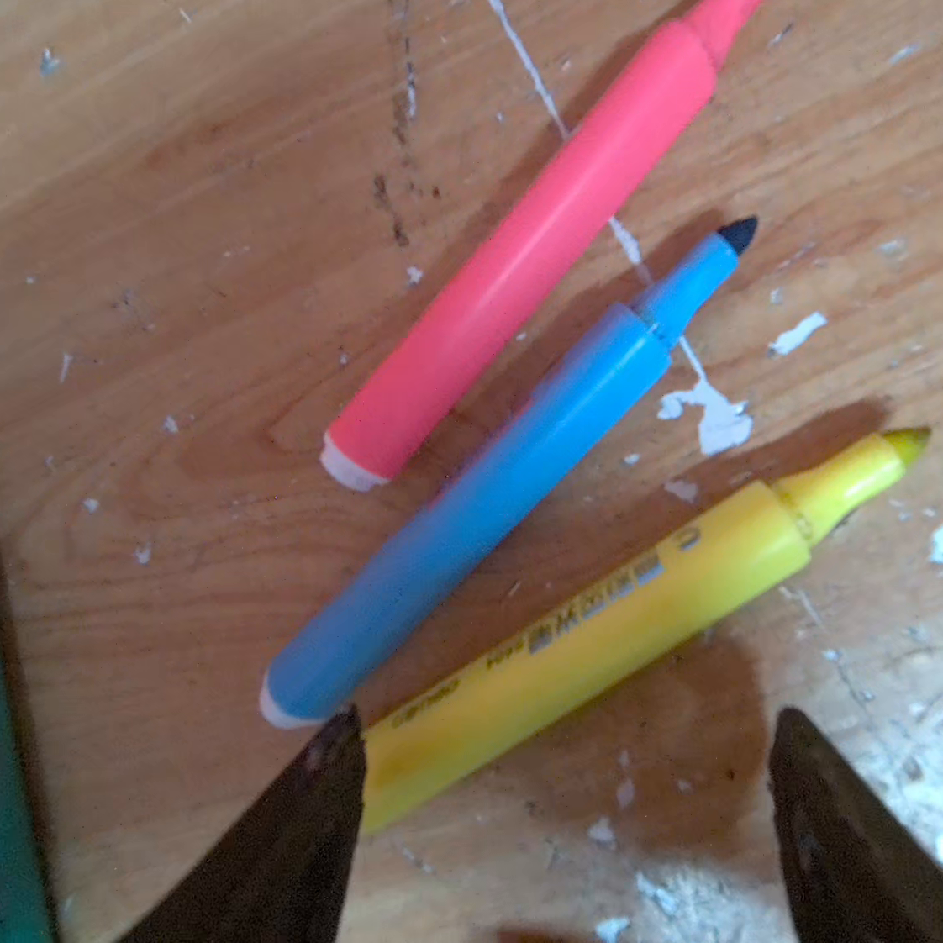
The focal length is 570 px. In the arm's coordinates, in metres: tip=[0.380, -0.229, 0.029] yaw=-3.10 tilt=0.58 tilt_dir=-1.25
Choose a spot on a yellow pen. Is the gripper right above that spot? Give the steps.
Yellow pen: at (608, 633)
Spot straight below the gripper: (558, 728)
Error right in the image ~ 0.010 m
Error up in the image ~ 0.017 m
Image right, in the arm's axes = (cos(yaw), sin(yaw)) = (cos(-3.10), sin(-3.10)) = (-0.999, -0.042)
Image up, in the arm's axes = (-sin(yaw), cos(yaw)) = (0.042, -0.999)
Move = error right * image right + error up * image up = 0.010 * (-0.999, -0.042) + 0.017 * (0.042, -0.999) = (-0.009, -0.017) m
Target = tip + move = (0.380, -0.229) + (-0.009, -0.017) = (0.371, -0.246) m
Length of the move = sqrt((-0.009)**2 + (-0.017)**2) = 0.019 m
Lined up (within 0.02 m)? 0.019 < 0.02, so yes
